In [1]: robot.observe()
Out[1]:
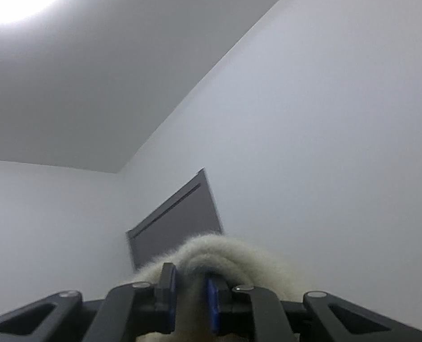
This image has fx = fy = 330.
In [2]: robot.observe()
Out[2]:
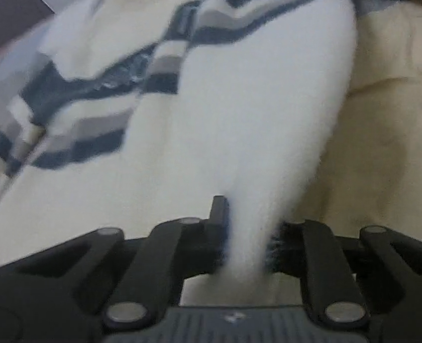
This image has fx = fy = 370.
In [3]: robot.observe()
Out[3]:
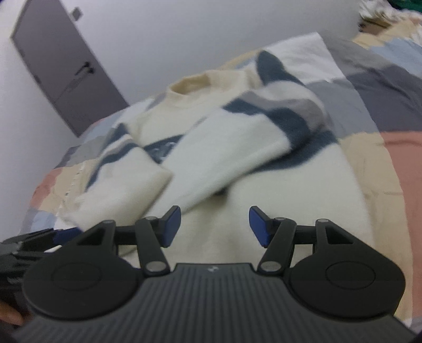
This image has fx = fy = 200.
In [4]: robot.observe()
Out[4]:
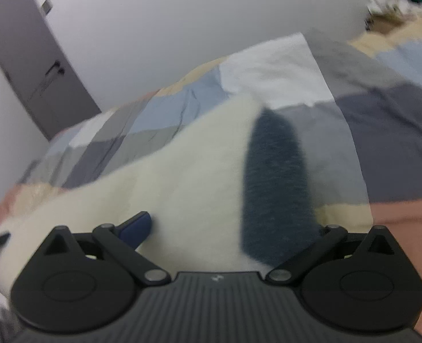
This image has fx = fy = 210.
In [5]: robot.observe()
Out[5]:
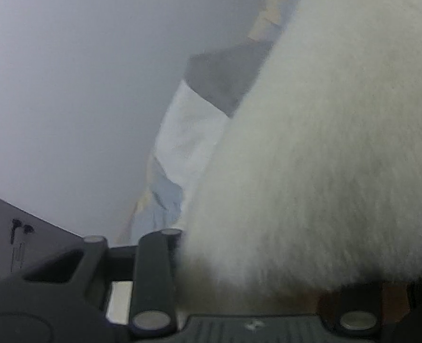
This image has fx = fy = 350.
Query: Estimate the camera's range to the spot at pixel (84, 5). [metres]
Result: Roughly 0.92 m.
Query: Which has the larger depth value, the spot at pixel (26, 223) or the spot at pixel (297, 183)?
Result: The spot at pixel (26, 223).
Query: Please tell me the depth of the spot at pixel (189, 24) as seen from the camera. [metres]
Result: Roughly 0.96 m.
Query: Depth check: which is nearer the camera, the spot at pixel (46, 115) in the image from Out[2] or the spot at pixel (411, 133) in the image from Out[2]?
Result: The spot at pixel (411, 133) in the image from Out[2].
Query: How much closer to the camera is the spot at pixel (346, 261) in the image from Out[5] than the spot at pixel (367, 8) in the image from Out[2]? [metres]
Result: 0.22 m.
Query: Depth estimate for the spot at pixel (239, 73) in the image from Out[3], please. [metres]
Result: Roughly 0.39 m.
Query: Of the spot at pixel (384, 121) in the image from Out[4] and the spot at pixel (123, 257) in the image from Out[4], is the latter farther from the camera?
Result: No.
